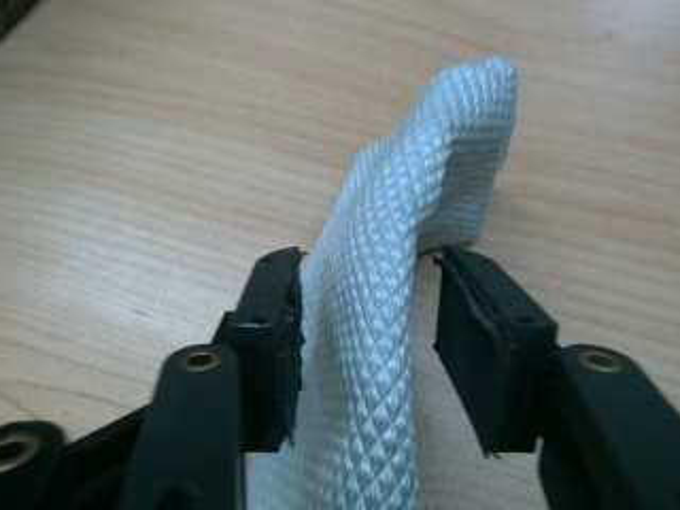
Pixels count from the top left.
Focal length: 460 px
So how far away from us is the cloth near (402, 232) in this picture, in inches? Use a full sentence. From the lens, the cloth near (402, 232) is about 3.4in away.
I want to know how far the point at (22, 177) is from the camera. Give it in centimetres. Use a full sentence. The camera sees the point at (22, 177) at a depth of 17.1cm.
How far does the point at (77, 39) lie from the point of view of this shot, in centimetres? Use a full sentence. The point at (77, 39) appears at a camera distance of 20.9cm.
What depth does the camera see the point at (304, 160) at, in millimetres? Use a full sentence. The camera is separated from the point at (304, 160) by 177mm.
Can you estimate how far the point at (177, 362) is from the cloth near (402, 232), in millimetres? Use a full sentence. Taking depth into account, the cloth near (402, 232) and the point at (177, 362) are 45mm apart.
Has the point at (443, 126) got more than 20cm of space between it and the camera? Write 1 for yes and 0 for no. 0
